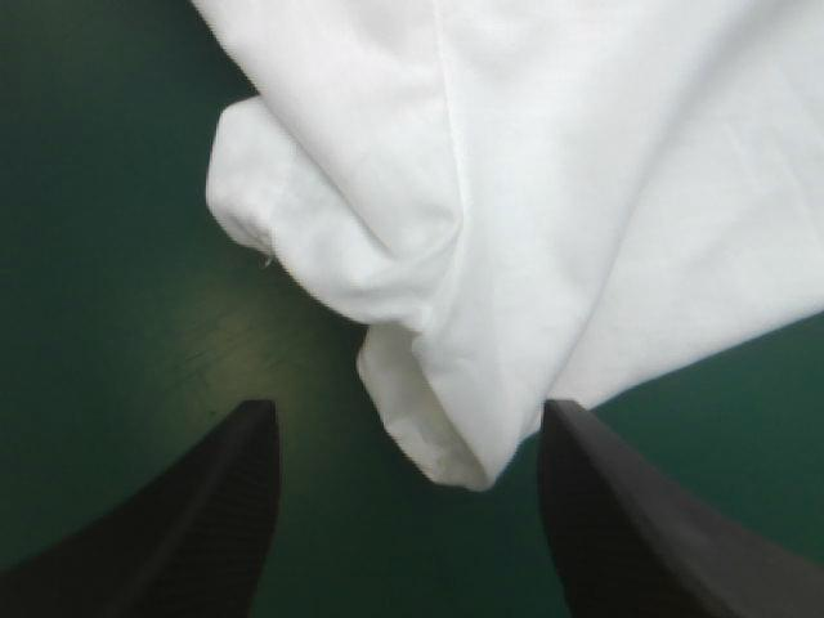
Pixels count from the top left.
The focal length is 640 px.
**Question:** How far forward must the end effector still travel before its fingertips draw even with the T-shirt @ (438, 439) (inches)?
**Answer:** 1.9 in.

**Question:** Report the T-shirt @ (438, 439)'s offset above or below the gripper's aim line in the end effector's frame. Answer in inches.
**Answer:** Down 1.3 in.

